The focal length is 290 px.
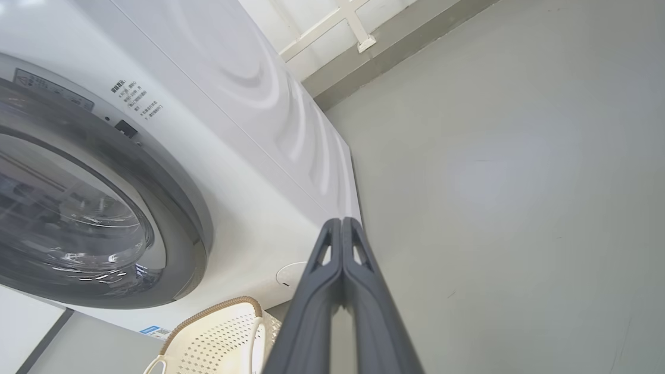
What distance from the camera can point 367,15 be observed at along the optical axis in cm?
101.9

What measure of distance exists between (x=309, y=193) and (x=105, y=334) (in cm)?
102.1

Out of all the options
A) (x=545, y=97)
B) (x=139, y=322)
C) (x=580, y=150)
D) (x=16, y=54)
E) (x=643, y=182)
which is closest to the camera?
(x=16, y=54)

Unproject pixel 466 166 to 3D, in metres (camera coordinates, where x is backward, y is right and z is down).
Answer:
(-0.539, 0.251, -0.038)

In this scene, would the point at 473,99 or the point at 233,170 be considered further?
the point at 473,99

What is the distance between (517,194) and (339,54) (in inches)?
31.69

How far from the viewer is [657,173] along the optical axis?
0.341 m

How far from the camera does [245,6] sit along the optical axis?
89.6 centimetres

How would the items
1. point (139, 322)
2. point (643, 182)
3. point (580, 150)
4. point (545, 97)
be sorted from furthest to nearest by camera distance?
point (139, 322) > point (545, 97) > point (580, 150) > point (643, 182)

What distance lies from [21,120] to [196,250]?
8.90 inches

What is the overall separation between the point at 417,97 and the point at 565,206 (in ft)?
1.565

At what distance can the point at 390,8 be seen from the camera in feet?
3.289

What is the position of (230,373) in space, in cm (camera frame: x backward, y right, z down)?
(-59.9, -20.9, 38.4)

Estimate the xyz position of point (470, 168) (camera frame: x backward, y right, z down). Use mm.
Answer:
(-530, 254, -33)

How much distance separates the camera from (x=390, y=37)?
3.063 ft

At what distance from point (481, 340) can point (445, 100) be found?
530 millimetres

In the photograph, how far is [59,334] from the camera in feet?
4.004

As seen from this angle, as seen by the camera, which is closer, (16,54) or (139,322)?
(16,54)

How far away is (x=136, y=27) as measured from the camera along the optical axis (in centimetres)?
28.6

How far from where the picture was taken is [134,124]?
318 millimetres

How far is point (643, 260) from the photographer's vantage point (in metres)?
0.303

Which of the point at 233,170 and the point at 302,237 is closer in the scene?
the point at 233,170

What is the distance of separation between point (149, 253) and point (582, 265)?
0.572 m
